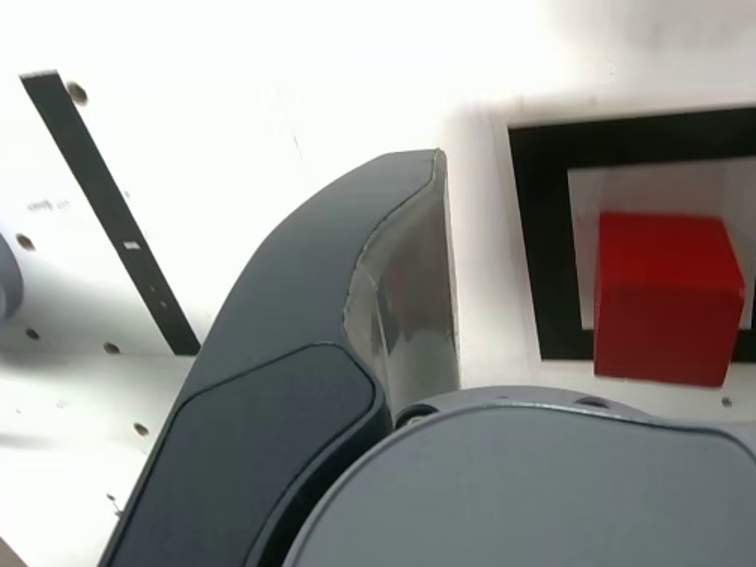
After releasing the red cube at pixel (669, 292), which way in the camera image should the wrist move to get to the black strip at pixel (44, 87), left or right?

left

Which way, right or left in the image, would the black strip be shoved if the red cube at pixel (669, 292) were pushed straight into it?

left

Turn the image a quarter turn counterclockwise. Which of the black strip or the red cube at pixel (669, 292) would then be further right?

the red cube

